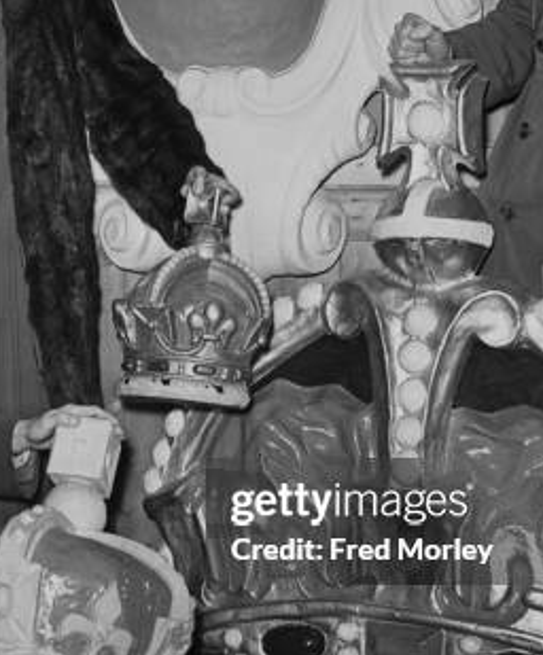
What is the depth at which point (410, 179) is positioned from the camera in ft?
10.1

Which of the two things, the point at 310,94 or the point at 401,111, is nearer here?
the point at 401,111

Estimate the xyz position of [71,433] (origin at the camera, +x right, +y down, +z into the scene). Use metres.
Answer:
(-0.30, 0.16, 2.75)

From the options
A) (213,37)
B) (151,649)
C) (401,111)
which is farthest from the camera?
(213,37)

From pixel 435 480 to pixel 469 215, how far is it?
44 centimetres

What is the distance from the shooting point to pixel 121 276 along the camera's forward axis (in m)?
3.91

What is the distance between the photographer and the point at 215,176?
3.24 m

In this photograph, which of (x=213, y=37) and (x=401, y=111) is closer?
(x=401, y=111)

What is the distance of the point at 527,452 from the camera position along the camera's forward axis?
9.88 feet

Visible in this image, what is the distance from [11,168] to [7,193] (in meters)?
0.05

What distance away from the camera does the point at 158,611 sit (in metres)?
2.62

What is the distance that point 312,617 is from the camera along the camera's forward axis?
10.2 feet

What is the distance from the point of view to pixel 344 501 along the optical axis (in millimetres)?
3148

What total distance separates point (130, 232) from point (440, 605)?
119 centimetres

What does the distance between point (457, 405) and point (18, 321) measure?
3.13 feet

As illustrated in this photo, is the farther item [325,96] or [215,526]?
[325,96]

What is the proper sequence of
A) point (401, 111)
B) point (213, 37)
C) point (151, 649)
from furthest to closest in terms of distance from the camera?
1. point (213, 37)
2. point (401, 111)
3. point (151, 649)

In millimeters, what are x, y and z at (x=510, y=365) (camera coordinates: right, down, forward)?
(388, 62, 2999)

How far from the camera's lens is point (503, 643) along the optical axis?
2.97 m

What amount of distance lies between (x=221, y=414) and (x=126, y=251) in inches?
29.1

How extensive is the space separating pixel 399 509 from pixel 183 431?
1.33 feet

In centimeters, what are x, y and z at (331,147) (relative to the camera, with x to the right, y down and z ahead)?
(13, -38, 382)

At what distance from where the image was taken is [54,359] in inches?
139
